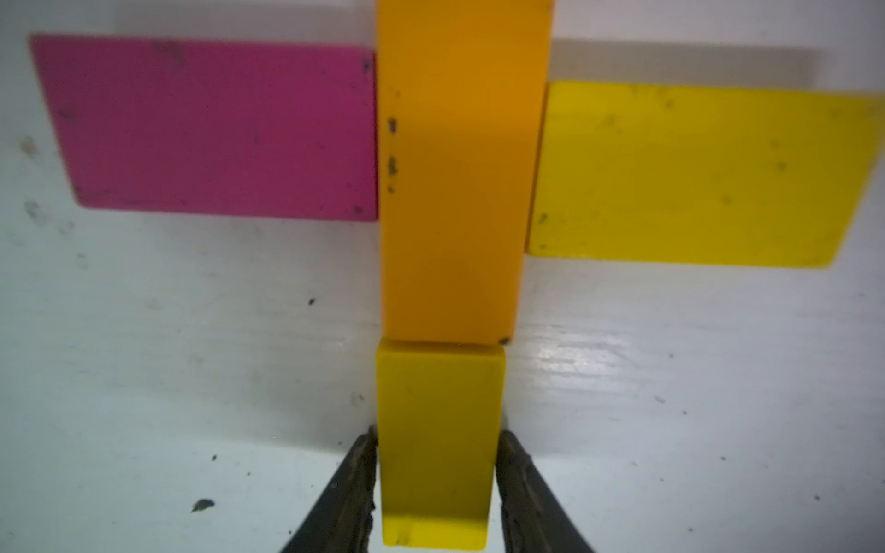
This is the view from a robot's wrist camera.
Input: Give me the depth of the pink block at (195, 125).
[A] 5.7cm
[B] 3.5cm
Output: A
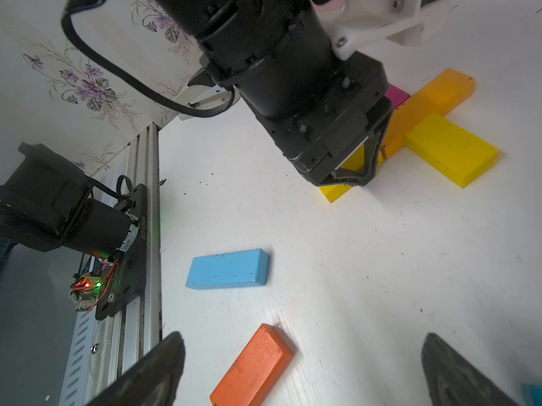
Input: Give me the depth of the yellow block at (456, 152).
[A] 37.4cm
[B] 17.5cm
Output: B
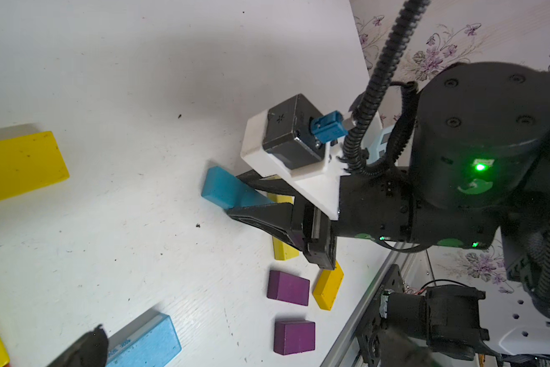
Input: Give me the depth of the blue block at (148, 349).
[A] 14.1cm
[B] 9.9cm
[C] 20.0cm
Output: C
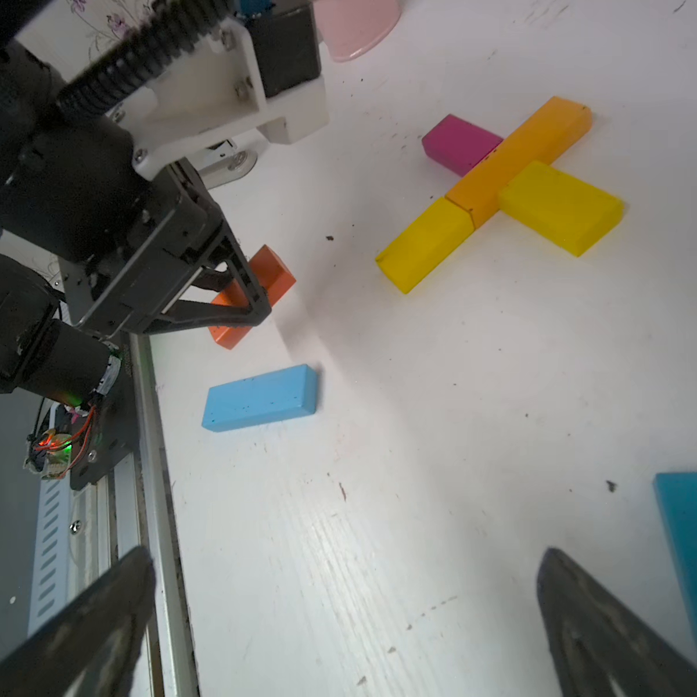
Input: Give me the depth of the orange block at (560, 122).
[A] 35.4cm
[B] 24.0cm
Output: B
